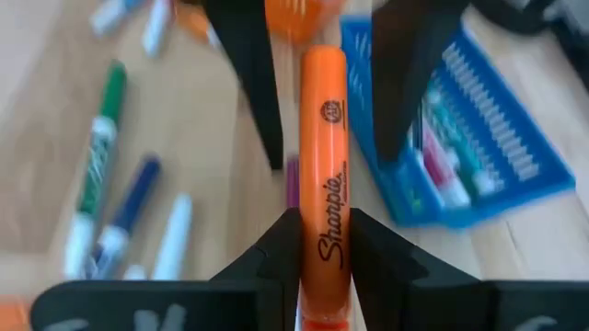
Getting the TCP in line with the orange marker takes 2 millimeters to the left and 22 millimeters up.
